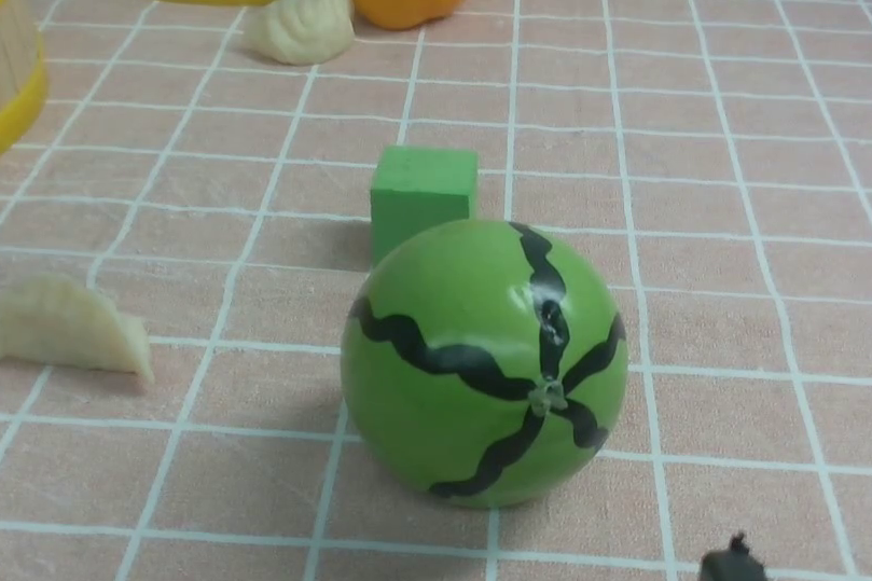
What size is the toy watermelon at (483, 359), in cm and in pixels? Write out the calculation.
Actual size: about 7.5 cm
Edge pixels: (468, 506), (498, 221)
Apparent size = sqrt((498 - 468)^2 + (506 - 221)^2) = 287 px
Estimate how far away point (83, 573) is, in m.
0.27
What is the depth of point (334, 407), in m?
0.31
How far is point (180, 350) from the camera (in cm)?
33.4
